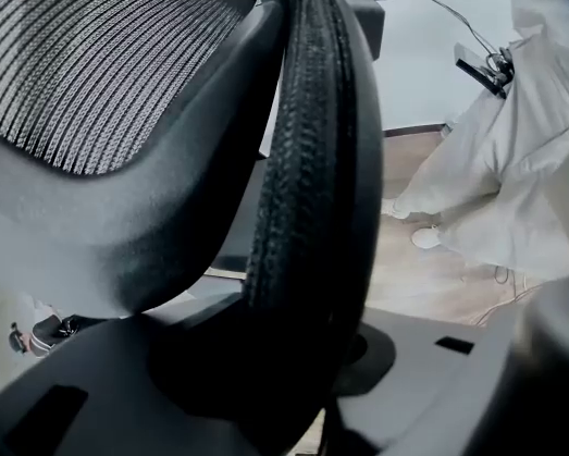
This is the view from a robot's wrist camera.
Pixel (313, 110) — depth in m? Digits only. Answer: 0.059
Need depth of pixel (405, 294) from the camera. Report lengths in m. Digits only. Answer: 0.721
What's the z-distance of pixel (413, 292) from the camera in m? Digits only. Answer: 0.706
Given pixel (394, 163) and pixel (411, 308), return the one farther from the camera. Answer: pixel (394, 163)
Distance of pixel (306, 180) from the lens in m? Digits only. Answer: 0.062
How far does pixel (396, 112) lie from the point of view of this shot in m? Digits only. Answer: 0.797
Not the pixel distance, the real one: how far is pixel (411, 308) from pixel (313, 110) in m? Digits only. Answer: 1.017
